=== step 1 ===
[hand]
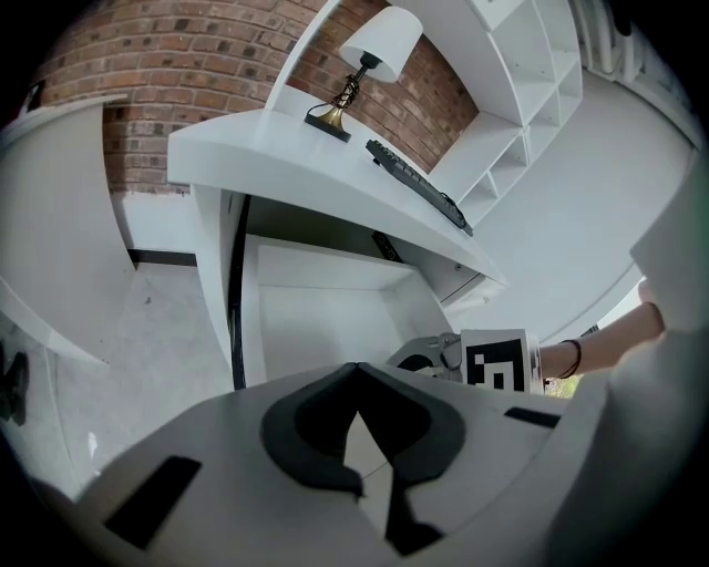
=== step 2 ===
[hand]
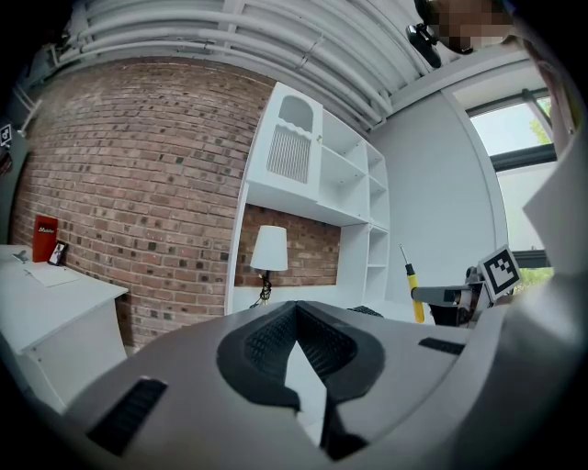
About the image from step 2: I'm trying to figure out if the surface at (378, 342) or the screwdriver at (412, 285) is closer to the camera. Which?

Should be the surface at (378, 342).

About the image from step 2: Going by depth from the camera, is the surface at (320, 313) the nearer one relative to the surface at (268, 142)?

Yes

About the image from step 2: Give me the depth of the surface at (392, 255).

Depth: 42.7 inches.

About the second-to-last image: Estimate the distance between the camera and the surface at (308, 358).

It's 8.0 inches away.

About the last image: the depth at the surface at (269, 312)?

The depth is 3.5 inches.

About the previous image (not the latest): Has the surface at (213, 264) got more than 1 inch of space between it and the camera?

Yes

